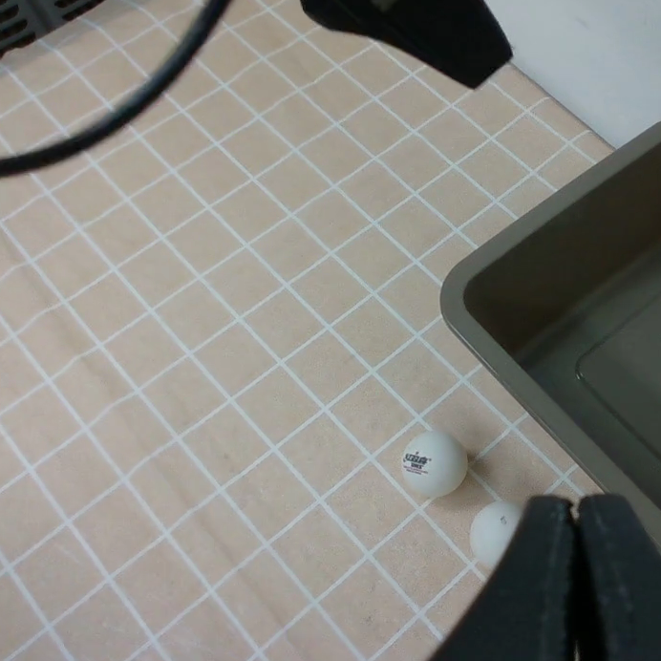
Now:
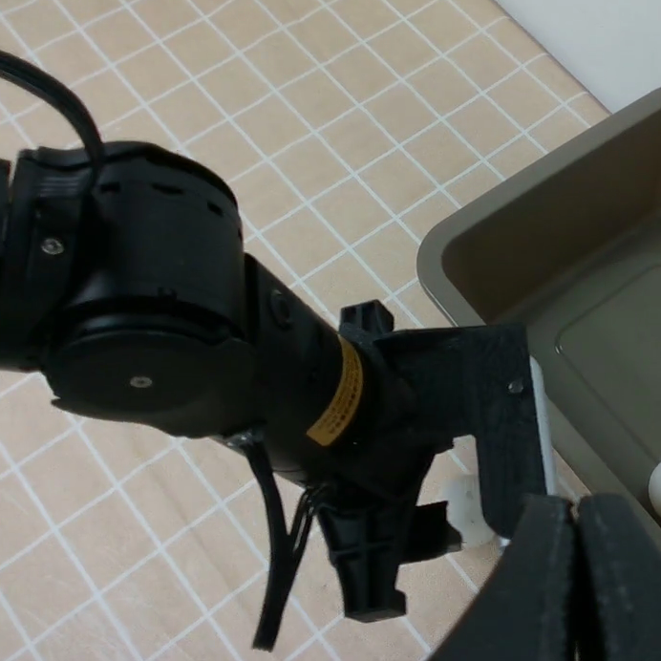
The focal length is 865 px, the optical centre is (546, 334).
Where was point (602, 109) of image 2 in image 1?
[606, 145]
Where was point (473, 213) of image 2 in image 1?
[490, 251]
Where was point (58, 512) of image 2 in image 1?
[111, 562]
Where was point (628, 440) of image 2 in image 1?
[652, 459]
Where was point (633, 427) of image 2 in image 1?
[656, 446]
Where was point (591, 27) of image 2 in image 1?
[590, 69]
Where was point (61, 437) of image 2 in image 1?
[110, 489]
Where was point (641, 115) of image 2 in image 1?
[643, 148]
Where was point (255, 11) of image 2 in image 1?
[271, 77]
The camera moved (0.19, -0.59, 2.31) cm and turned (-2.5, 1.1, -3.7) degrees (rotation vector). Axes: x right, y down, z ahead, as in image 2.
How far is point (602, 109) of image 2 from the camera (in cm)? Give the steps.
Same point in image 1: (606, 145)
Lens distortion: small
Corrected for the turn = (606, 145) rotated by (2.5, -1.1, 3.7) degrees = (603, 109)
Parallax in x = 603 − 602 = 1 px, too small to triangulate
Estimated depth ≈ 65.5 cm
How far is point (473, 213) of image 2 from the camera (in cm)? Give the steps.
Same point in image 1: (490, 251)
Lens distortion: small
Corrected for the turn = (490, 251) rotated by (2.5, -1.1, 3.7) degrees = (480, 209)
Parallax in x = 480 − 473 = 7 px, too small to triangulate
Estimated depth ≈ 49.8 cm
